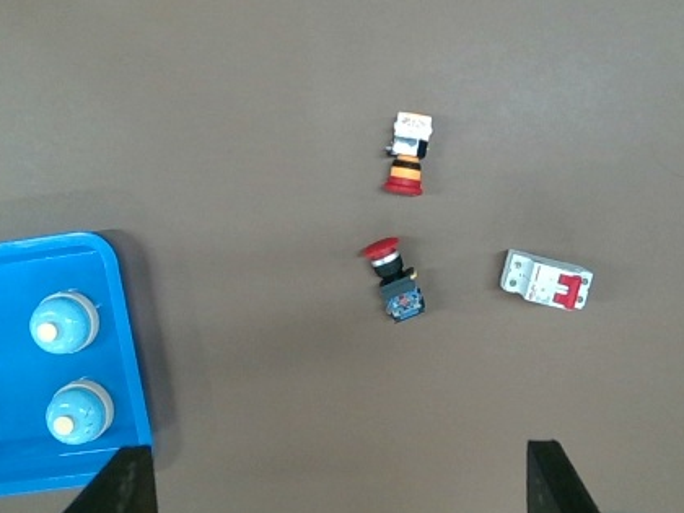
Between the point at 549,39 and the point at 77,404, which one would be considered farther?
the point at 77,404

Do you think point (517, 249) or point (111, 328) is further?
point (111, 328)

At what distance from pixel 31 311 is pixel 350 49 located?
1.422 ft

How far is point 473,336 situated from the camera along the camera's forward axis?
0.642 metres

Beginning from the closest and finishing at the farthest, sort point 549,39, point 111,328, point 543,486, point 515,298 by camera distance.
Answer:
point 543,486
point 549,39
point 515,298
point 111,328

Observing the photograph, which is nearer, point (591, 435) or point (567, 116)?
point (567, 116)

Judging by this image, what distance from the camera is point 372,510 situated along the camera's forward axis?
68.6 centimetres

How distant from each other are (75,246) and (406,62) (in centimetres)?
38.8

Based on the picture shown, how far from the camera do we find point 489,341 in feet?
2.101

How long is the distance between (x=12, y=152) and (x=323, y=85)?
0.332m

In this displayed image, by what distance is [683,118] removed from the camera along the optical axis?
1.909 feet

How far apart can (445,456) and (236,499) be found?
0.230 meters

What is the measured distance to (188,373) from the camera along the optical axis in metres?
0.685

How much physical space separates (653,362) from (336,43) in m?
0.452

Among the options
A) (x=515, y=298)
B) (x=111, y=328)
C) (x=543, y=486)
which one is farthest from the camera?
(x=111, y=328)

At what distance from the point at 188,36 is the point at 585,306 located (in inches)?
18.94

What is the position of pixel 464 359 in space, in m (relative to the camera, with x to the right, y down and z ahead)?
(0.127, 0.105, 0.647)

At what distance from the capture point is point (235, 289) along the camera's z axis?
0.663 metres

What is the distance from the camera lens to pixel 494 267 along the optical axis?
628 mm

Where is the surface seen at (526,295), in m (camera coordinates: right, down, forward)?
(0.169, 0.035, 0.567)

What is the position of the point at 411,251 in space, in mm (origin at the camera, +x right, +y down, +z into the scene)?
(71, -6, 636)

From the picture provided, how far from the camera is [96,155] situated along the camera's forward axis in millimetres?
657

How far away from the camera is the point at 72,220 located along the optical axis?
67.2 cm
